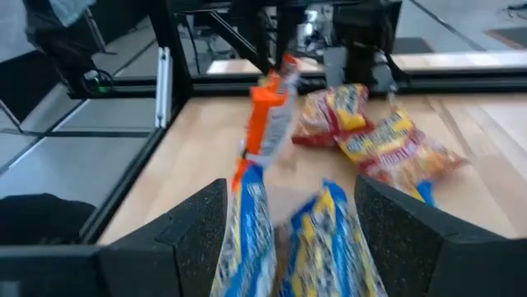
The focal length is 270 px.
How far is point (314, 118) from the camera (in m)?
0.41
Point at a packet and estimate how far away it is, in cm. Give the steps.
Location: (332, 119)
Edges: (298, 121), (363, 112)
Size in pixels = √((363 - 298)² + (121 - 112)²) = 66 px
Physical size ≈ 9.7 cm
Depth = focal length × physical size / size in pixels = 270 × 9.7 / 66 = 39.7 cm
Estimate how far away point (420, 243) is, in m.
0.07
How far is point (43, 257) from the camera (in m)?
0.04
